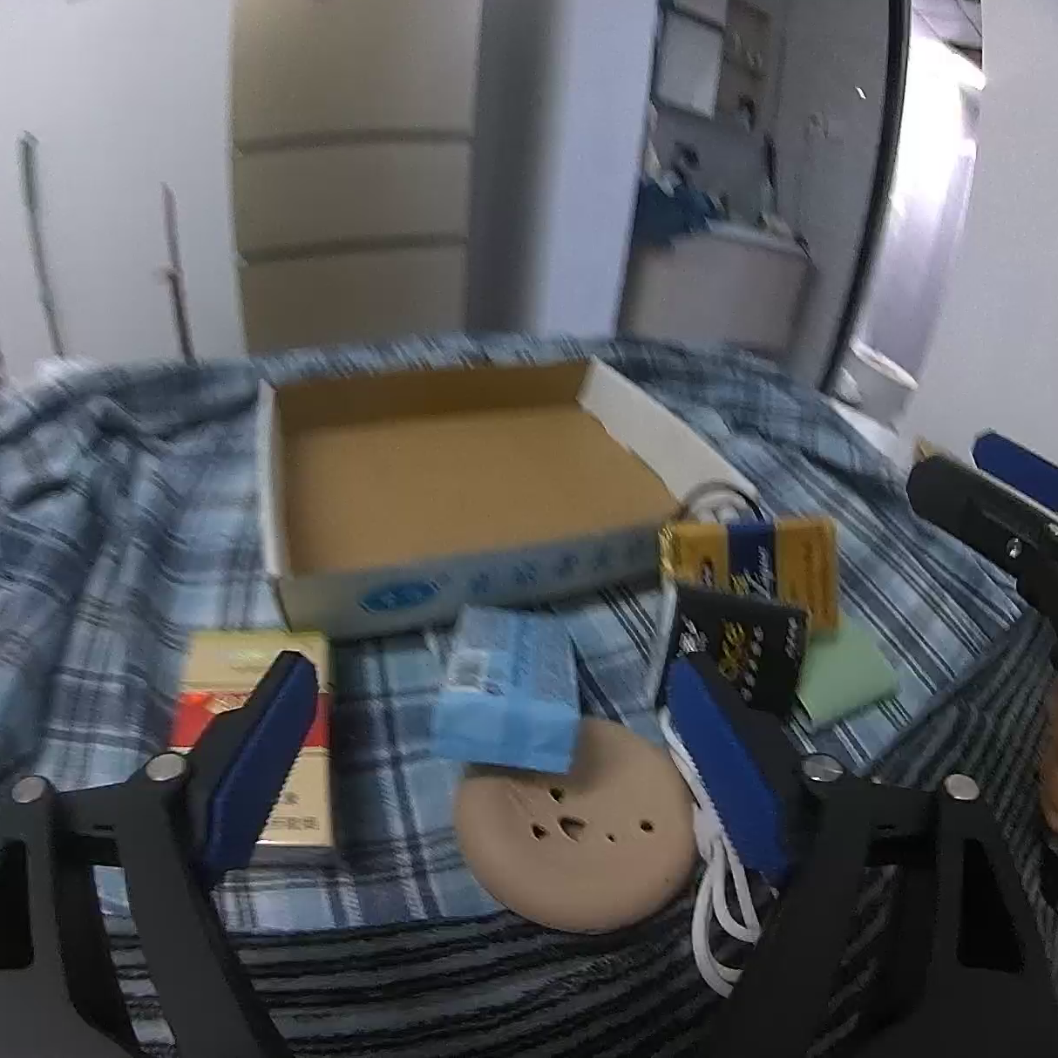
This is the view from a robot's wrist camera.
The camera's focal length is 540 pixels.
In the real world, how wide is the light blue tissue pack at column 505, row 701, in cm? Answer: 4
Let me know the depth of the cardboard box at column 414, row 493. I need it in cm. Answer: 30
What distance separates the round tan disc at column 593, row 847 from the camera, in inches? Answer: 5
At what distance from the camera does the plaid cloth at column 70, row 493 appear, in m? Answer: 0.24
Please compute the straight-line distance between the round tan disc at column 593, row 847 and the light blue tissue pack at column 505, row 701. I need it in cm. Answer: 5
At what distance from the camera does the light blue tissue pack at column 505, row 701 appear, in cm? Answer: 15
